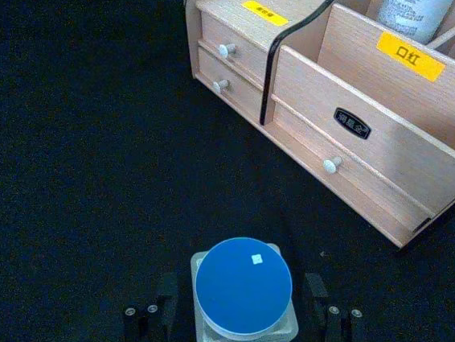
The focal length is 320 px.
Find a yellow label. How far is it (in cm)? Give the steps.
Position in the image: (409, 55)
Edge pixels: (379, 38), (441, 75)
Span in the image = sqrt((441 - 379)^2 + (75 - 38)^2) = 72 px
Actual span: about 5.1 cm
Distance = focal length * actual span / span in the image = 320 * 5.1 / 72 = 22.7 cm
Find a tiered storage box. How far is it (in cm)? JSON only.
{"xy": [357, 101], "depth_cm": 21.2}
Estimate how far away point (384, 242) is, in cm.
24.7
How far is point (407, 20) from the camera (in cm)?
22.6
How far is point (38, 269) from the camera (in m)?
0.234
